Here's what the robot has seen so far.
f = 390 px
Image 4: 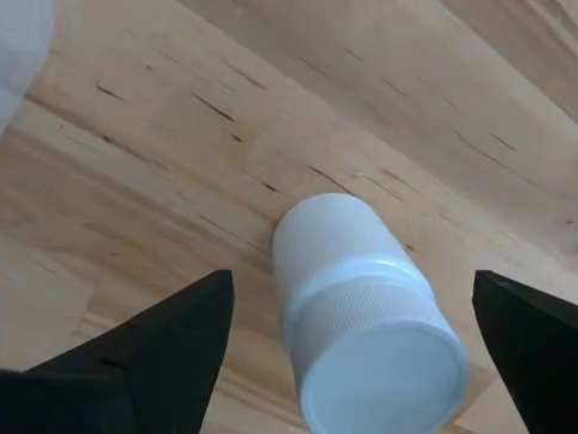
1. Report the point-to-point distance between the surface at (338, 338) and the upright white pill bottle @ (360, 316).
0.6cm
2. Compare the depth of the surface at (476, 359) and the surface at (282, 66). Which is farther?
The surface at (476, 359)
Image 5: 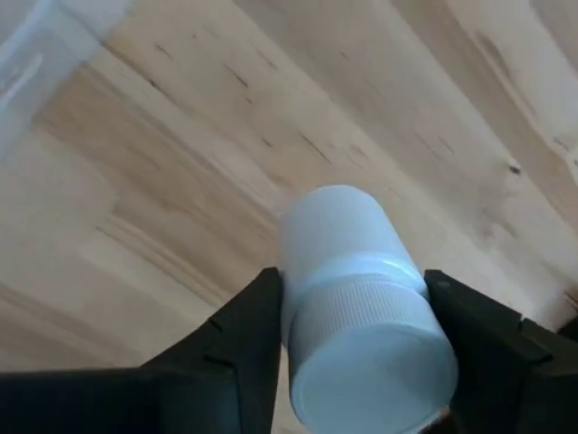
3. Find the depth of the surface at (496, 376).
6.5cm
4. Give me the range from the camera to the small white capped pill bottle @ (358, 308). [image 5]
7.5cm
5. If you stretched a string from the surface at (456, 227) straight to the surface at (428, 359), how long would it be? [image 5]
14.6cm
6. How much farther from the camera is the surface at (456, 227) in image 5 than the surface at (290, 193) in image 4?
6.9cm
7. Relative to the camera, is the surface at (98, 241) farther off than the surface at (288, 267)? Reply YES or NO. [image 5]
YES
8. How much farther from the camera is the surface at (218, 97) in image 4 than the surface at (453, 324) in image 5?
4.1cm
